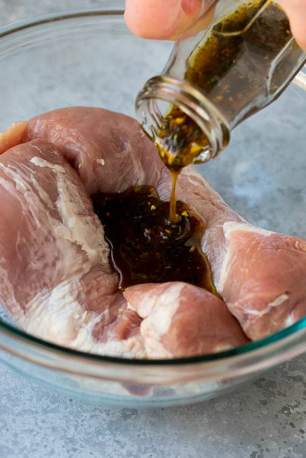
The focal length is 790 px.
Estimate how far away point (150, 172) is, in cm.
47.4
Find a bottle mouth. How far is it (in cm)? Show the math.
Pixel: (187, 104)
Edge pixels: (141, 89), (229, 139)
Apparent size = sqrt((229 - 141)**2 + (139 - 89)**2) = 101 px
Real size ~ 4.7 cm
Depth = focal length * real size / apparent size = 790 * 4.7 / 101 = 36.8 cm
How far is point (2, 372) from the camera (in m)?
0.411
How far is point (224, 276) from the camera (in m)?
0.403
